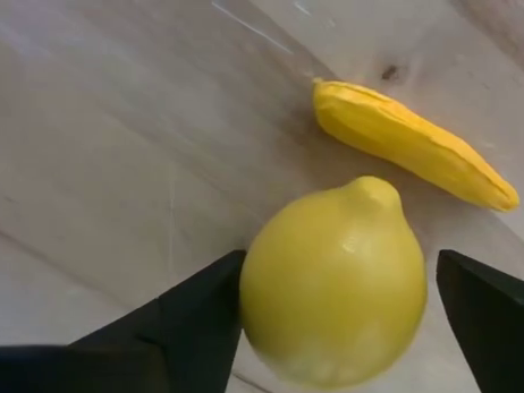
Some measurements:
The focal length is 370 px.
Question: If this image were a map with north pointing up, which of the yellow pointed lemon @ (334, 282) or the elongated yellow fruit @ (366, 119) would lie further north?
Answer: the elongated yellow fruit

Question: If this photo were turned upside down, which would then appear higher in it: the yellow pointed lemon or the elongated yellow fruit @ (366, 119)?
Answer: the yellow pointed lemon

